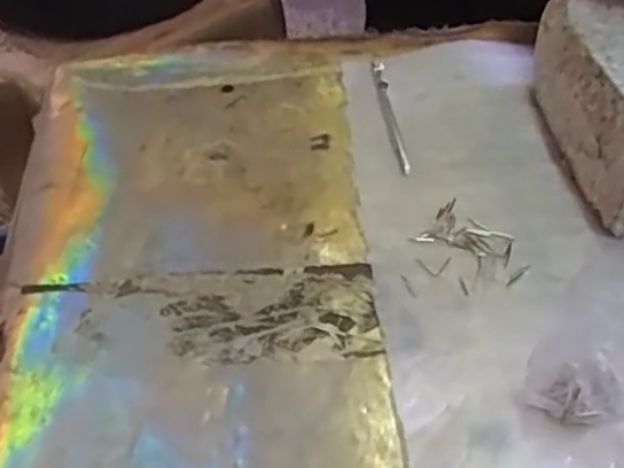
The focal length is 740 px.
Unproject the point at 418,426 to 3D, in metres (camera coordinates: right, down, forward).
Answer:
(0.047, 0.085, 0.331)

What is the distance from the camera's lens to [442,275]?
388 mm

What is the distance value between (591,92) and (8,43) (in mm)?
647

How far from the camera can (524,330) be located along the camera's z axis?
0.366 meters

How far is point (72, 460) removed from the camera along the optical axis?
332mm

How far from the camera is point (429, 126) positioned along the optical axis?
1.520ft

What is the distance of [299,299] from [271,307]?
0.015 meters

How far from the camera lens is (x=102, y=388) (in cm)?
35.5

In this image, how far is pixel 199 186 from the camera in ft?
1.446

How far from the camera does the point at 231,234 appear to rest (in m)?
0.417

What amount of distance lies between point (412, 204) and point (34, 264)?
20.9 cm

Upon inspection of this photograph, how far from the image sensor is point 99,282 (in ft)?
1.284

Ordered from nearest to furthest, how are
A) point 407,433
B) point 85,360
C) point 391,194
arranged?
point 407,433
point 85,360
point 391,194

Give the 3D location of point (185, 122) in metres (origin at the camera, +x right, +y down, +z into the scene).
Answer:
(-0.081, -0.072, 0.474)

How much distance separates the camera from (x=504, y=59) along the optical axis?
499mm

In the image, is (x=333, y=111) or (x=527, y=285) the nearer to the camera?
(x=527, y=285)

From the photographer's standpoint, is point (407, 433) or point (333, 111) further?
point (333, 111)

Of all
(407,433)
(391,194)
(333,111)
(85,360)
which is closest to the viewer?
(407,433)

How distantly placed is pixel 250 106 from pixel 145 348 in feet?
0.609

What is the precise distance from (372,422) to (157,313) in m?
0.123

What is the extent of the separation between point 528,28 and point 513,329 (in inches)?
9.54

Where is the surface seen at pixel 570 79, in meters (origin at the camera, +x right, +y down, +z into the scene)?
(0.150, -0.089, 0.416)

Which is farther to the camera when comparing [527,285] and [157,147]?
[157,147]
